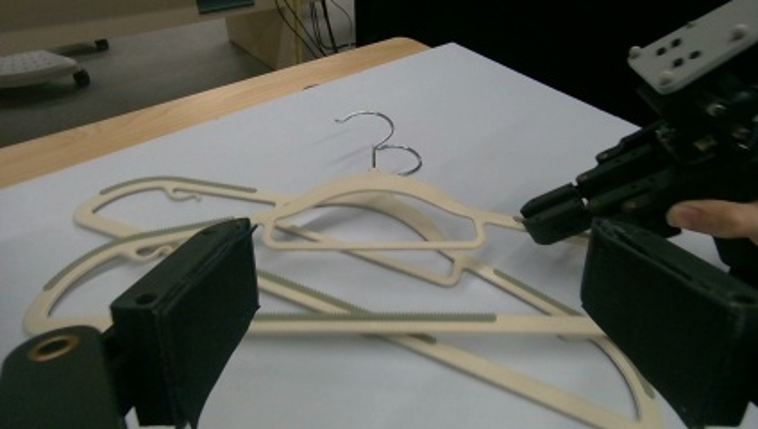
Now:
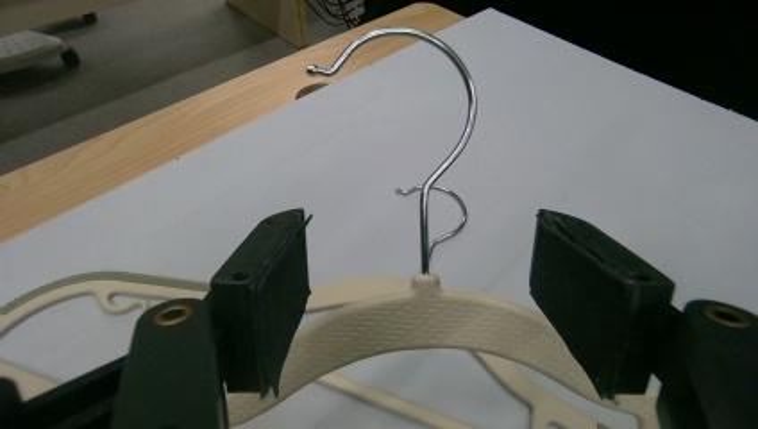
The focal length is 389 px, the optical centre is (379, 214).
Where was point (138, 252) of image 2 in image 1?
[191, 169]
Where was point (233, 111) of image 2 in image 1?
[253, 97]
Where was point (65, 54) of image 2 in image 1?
[77, 74]
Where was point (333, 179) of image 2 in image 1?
[328, 137]
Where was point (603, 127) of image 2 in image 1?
[523, 120]
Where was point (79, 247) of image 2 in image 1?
[149, 164]
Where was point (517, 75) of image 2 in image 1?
[466, 86]
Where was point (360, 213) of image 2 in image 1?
[346, 157]
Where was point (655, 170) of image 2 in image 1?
[555, 146]
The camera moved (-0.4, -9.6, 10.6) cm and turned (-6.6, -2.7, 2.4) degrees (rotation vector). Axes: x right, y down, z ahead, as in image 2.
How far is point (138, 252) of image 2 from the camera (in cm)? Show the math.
Same point in image 1: (191, 169)
Lens distortion: small
Without the rotation = (191, 169) rotated by (6.6, 2.7, -2.4) degrees = (207, 132)
Disparity in y = 132 - 252 = -120 px
Pixels from centre = 132 - 214 = -82 px
Depth = (focal length * move down - pixels from centre * move ahead) / disparity = (389 * (-9.6) - (-82) * 10.6) / (-120) = (-3734.4 - (-869.2)) / (-120) = -2865.2 / (-120) = 23.9 cm
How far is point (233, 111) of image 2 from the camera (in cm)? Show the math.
Same point in image 1: (253, 97)
Lens distortion: small
Without the rotation = (253, 97) rotated by (6.6, 2.7, -2.4) degrees = (262, 54)
Disparity in y = 54 - 111 = -57 px
Pixels from centre = 54 - 214 = -160 px
Depth = (focal length * move down - pixels from centre * move ahead) / disparity = (389 * (-9.6) - (-160) * 10.6) / (-57) = (-3734.4 - (-1696)) / (-57) = -2038.4 / (-57) = 35.8 cm
